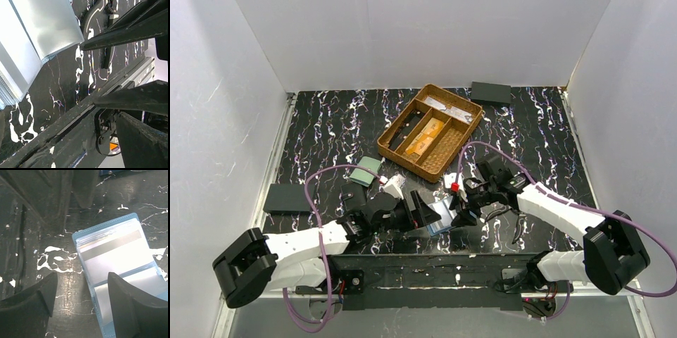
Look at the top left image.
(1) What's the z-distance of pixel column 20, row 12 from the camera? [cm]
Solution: 20.5 cm
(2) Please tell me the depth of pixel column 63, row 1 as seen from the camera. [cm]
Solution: 21.4 cm
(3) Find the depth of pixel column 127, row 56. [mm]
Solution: 514 mm
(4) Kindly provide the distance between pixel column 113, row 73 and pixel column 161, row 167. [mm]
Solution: 371 mm
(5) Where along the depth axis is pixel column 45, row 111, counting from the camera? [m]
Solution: 0.272 m
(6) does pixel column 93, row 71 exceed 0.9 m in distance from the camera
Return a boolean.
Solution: false
